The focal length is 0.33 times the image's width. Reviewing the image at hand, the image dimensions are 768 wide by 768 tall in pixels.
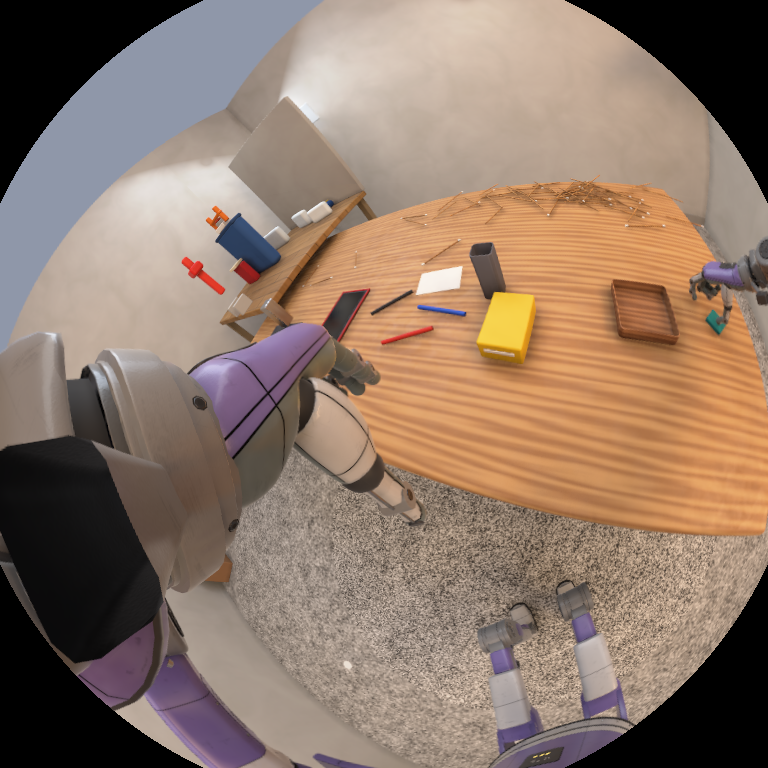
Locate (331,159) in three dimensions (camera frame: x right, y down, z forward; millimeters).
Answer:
(-341, -1460, 1186)

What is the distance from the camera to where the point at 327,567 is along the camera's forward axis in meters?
1.151

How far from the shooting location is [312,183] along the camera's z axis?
1411 mm

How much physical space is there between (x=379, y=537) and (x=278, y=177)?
2495 millimetres

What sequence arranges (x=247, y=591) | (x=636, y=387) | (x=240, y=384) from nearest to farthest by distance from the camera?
(x=240, y=384) < (x=636, y=387) < (x=247, y=591)

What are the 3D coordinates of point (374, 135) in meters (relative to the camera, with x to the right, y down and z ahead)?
(-0.083, -2.181, 1.488)

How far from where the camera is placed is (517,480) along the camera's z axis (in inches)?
13.59

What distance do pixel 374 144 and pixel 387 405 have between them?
2427 millimetres

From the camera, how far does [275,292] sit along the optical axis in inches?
43.22

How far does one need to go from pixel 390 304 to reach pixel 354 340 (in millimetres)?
148

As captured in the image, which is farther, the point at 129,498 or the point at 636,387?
the point at 636,387

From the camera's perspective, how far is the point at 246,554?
4.884ft

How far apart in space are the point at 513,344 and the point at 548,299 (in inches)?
7.12

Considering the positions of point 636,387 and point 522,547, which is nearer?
point 636,387

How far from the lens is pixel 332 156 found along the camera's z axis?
1.162 meters

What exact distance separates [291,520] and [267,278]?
5.085 feet

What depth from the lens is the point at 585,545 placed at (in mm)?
631

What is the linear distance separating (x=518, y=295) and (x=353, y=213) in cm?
277.3

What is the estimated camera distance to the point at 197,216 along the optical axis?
1505 millimetres

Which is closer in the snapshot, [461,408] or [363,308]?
[461,408]

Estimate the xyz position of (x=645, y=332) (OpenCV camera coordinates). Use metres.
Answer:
(0.469, -0.092, 0.279)

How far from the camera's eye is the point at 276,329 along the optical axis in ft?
3.289

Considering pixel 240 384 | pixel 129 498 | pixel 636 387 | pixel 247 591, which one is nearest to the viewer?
pixel 129 498
